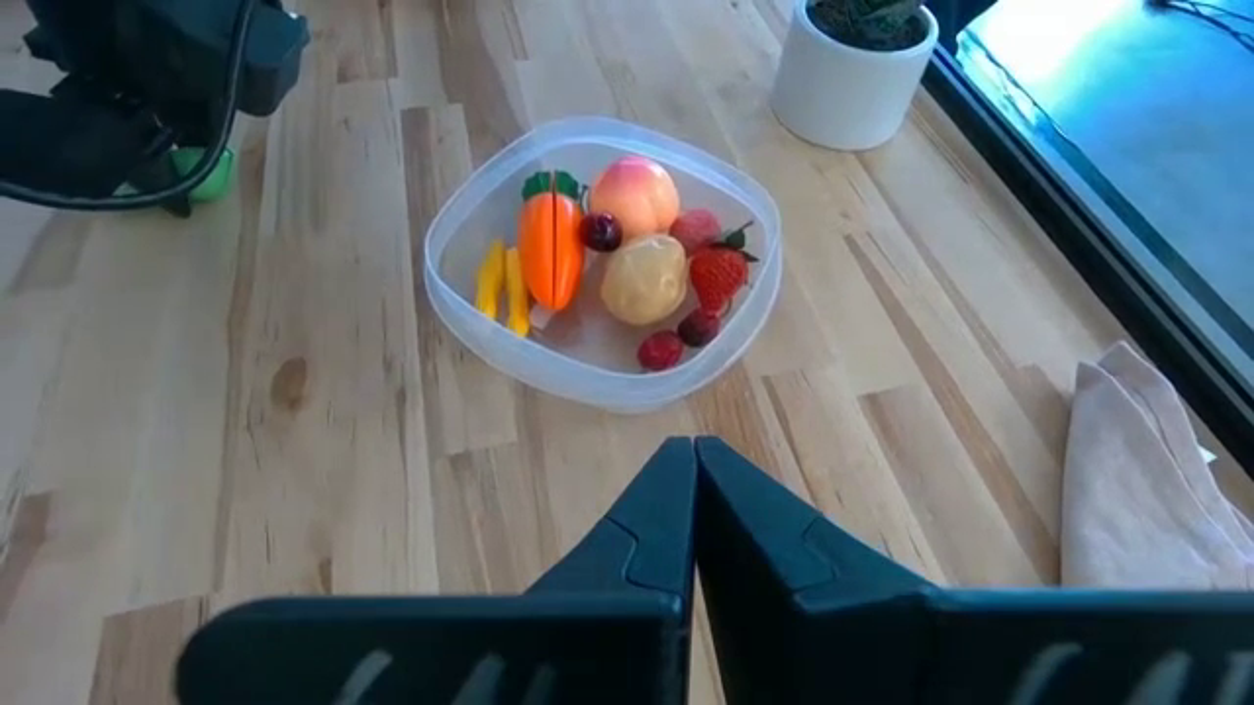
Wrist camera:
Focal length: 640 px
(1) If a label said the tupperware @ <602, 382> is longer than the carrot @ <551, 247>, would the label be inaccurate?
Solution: no
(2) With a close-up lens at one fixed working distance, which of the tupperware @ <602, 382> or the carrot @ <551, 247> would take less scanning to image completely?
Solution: the carrot
